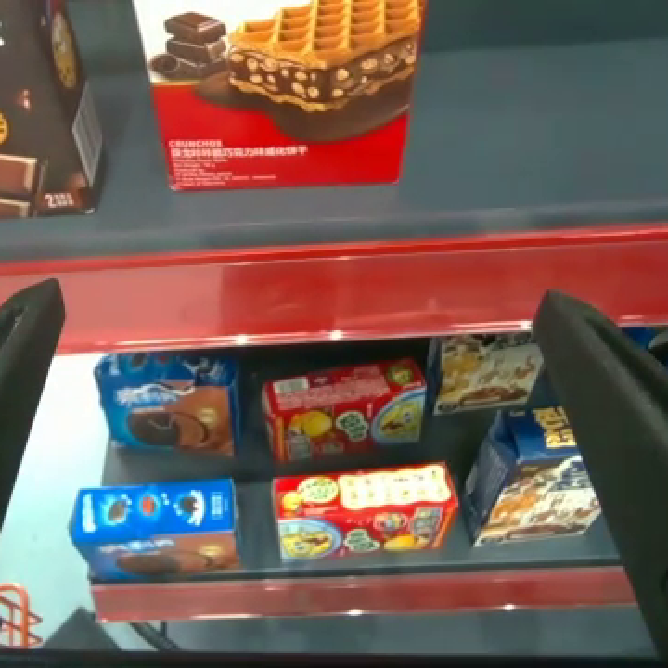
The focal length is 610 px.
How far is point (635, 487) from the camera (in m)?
0.092
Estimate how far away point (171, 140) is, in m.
0.203
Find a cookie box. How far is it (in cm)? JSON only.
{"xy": [381, 509], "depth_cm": 42.9}
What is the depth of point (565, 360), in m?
0.114
